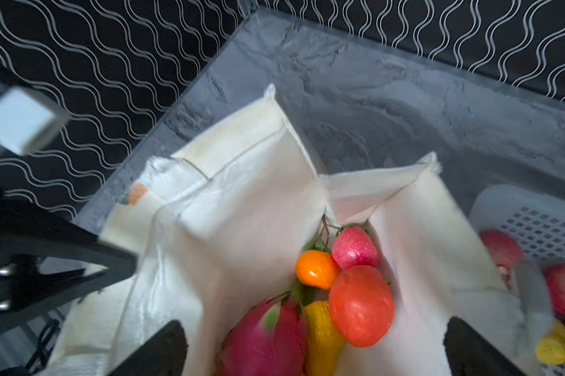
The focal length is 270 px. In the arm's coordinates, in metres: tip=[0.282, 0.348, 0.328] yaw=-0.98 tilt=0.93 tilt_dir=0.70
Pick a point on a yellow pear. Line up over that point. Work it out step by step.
Yellow pear: at (321, 339)
Going straight down, the gripper lands at: (342, 325)
Gap right in the image: about -0.026 m
Gap up in the image: about -0.013 m
Image right, in the arm's axes = (cos(yaw), sin(yaw)) = (cos(-0.98), sin(-0.98)) = (0.557, -0.830)
Image up, in the arm's axes = (-sin(yaw), cos(yaw)) = (0.830, 0.557)
Move = gap right * image right + gap up * image up = -0.026 * (0.557, -0.830) + (-0.013) * (0.830, 0.557) = (-0.025, 0.014) m
Goal = tip + move = (0.282, 0.348) + (-0.025, 0.014) = (0.257, 0.362) m
Length of the move = sqrt((-0.025)^2 + 0.014^2) = 0.029 m
Lined up to begin with (within 0.02 m)? 0.029 >= 0.02, so no
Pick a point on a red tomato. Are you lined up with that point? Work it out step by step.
Red tomato: at (360, 304)
Going straight down, the gripper lands at: (342, 325)
Gap right in the image: about 0.019 m
Gap up in the image: about 0.018 m
Image right, in the arm's axes = (cos(yaw), sin(yaw)) = (cos(-0.98), sin(-0.98)) = (0.557, -0.830)
Image up, in the arm's axes = (-sin(yaw), cos(yaw)) = (0.830, 0.557)
Move = gap right * image right + gap up * image up = 0.019 * (0.557, -0.830) + 0.018 * (0.830, 0.557) = (0.026, -0.006) m
Goal = tip + move = (0.282, 0.348) + (0.026, -0.006) = (0.308, 0.342) m
Length of the move = sqrt(0.026^2 + (-0.006)^2) = 0.027 m
Lined up (within 0.02 m)? 0.027 >= 0.02, so no
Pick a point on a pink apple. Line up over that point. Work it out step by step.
Pink apple: at (354, 247)
Going straight down, the gripper lands at: (342, 325)
Gap right in the image: about 0.017 m
Gap up in the image: about 0.083 m
Image right, in the arm's axes = (cos(yaw), sin(yaw)) = (cos(-0.98), sin(-0.98)) = (0.557, -0.830)
Image up, in the arm's axes = (-sin(yaw), cos(yaw)) = (0.830, 0.557)
Move = gap right * image right + gap up * image up = 0.017 * (0.557, -0.830) + 0.083 * (0.830, 0.557) = (0.078, 0.032) m
Goal = tip + move = (0.282, 0.348) + (0.078, 0.032) = (0.360, 0.380) m
Length of the move = sqrt(0.078^2 + 0.032^2) = 0.084 m
Lined up to begin with (within 0.02 m)? 0.084 >= 0.02, so no
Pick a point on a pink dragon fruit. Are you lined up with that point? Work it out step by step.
Pink dragon fruit: at (262, 356)
Going straight down, the gripper lands at: (342, 325)
Gap right in the image: about -0.076 m
Gap up in the image: about -0.023 m
Image right, in the arm's axes = (cos(yaw), sin(yaw)) = (cos(-0.98), sin(-0.98)) = (0.557, -0.830)
Image up, in the arm's axes = (-sin(yaw), cos(yaw)) = (0.830, 0.557)
Move = gap right * image right + gap up * image up = -0.076 * (0.557, -0.830) + (-0.023) * (0.830, 0.557) = (-0.061, 0.050) m
Goal = tip + move = (0.282, 0.348) + (-0.061, 0.050) = (0.221, 0.398) m
Length of the move = sqrt((-0.061)^2 + 0.050^2) = 0.079 m
Lined up (within 0.02 m)? 0.079 >= 0.02, so no
